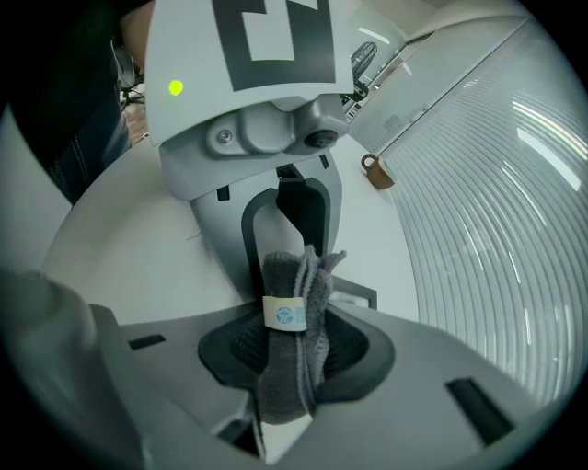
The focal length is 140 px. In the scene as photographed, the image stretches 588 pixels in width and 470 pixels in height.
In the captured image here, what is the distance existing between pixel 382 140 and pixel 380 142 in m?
0.018

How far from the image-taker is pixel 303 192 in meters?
0.135

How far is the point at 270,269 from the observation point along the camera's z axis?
0.077 metres

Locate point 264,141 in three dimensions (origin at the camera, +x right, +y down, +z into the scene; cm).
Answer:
(-1.7, -5.1, 6.7)

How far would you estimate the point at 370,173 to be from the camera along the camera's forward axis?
366mm

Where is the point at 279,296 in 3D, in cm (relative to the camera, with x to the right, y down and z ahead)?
(-0.8, 3.1, 6.7)

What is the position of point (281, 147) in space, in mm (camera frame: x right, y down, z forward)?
(-8, -51, 73)

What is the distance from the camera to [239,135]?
0.062 meters

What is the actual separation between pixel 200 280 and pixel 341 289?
14.5 centimetres

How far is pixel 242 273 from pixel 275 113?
0.359 ft

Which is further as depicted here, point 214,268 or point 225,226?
point 214,268

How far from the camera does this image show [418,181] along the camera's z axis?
1.233 ft

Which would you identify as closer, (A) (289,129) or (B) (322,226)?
(A) (289,129)

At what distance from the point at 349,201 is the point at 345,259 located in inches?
5.13

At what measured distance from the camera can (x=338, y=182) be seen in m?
0.122

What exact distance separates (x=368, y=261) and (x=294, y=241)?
0.453 ft

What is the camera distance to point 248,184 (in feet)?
0.285

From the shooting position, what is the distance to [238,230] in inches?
3.62

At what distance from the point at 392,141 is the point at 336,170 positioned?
718 millimetres

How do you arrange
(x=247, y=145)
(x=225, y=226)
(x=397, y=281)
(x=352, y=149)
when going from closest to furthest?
(x=247, y=145)
(x=225, y=226)
(x=397, y=281)
(x=352, y=149)

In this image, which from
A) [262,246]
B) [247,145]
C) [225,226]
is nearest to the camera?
[247,145]

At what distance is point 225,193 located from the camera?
0.084m
